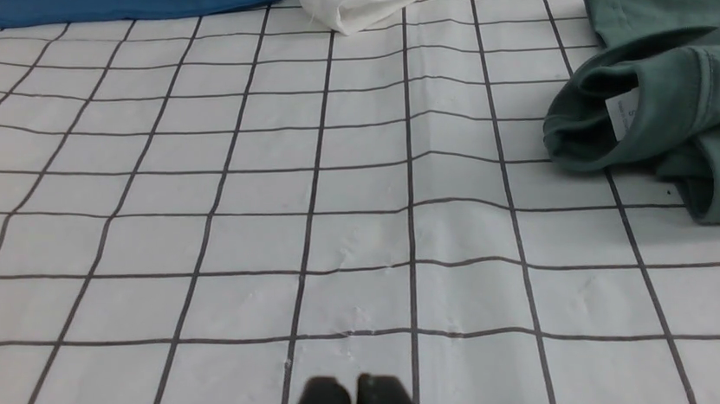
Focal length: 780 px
How do the point at <100, 181> and the point at <536, 382> compare, which is closer to the camera?

point at <536, 382>

How far away does the point at <658, 222> sit from the point where this was shot in cm? Number only.

34.8

Looking at this photo, what's the depth of the point at <339, 289> in cm? Number only.

32.4

Straight-line distance, the point at <339, 289> to the point at <661, 225> in cm? Number only.

14.4

